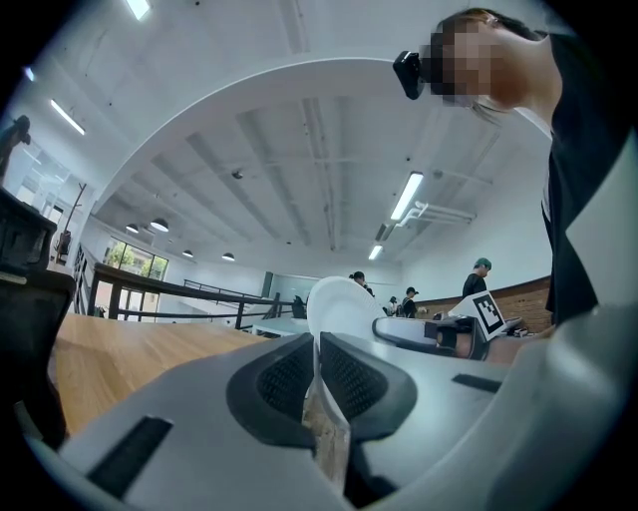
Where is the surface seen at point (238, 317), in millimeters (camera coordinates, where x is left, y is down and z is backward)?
(1035, 797, -1774)

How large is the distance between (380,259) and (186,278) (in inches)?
376.51

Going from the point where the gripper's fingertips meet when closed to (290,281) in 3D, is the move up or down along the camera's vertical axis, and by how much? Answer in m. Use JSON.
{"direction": "down", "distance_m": 1.091}

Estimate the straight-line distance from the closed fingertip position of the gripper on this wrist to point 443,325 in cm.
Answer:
14.4

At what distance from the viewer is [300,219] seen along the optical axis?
196.36 inches

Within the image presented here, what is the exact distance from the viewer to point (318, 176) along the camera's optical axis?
277.5 centimetres

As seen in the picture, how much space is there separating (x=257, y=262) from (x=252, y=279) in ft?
2.71

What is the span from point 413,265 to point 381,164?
3982mm

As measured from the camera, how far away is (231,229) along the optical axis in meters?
5.75

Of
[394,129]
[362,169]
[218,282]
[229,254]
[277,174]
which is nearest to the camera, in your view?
[394,129]

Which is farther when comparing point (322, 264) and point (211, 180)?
point (322, 264)

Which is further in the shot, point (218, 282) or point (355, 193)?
point (218, 282)

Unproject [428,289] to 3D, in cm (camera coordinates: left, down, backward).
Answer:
(-327.0, 97.2, -384.8)

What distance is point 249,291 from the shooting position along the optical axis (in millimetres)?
6535

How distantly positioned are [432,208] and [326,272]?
15.781ft

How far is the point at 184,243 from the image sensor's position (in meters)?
6.62

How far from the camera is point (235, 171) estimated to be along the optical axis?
2.19 metres

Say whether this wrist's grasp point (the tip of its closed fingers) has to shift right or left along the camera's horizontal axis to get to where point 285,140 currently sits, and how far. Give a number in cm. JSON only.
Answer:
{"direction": "left", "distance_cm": 59.1}

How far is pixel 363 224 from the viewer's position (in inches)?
172.47

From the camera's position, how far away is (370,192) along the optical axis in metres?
3.11

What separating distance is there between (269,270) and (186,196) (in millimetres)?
4426

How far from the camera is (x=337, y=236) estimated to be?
5.09 metres

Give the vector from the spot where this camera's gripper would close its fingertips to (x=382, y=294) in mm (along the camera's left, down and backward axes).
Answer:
(-2659, 1510, -5761)

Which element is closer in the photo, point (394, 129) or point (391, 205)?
point (394, 129)

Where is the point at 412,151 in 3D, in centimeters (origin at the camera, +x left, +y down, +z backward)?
(-157.8, -177.4, -197.7)

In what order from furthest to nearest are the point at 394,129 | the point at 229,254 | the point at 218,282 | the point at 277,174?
1. the point at 218,282
2. the point at 229,254
3. the point at 277,174
4. the point at 394,129

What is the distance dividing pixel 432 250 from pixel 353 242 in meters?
2.72
